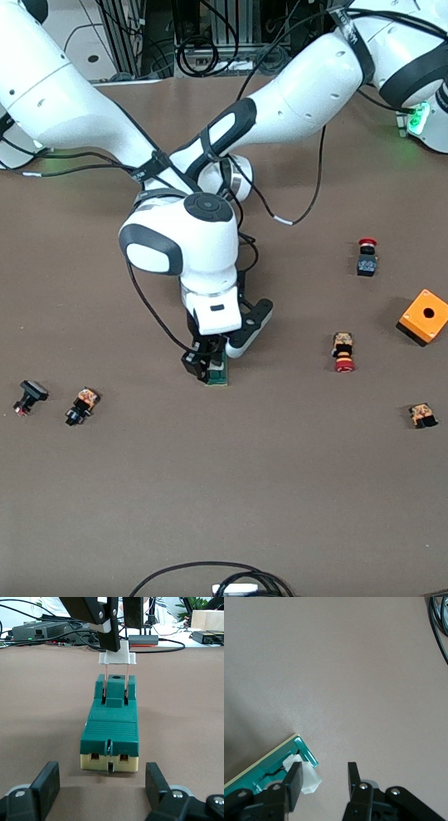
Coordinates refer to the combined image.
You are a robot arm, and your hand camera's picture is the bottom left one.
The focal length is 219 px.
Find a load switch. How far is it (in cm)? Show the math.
Pixel: (110, 730)
Edge pixels: (86, 722), (138, 722)
Size in pixels = 138 − 86 = 52 px
Actual size ≈ 4.2 cm
Depth = focal length × actual size / size in pixels = 219 × 4.2 / 52 = 17.7 cm
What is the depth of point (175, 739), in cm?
20.7
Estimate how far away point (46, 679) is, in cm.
38.1
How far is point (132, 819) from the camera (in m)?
0.130
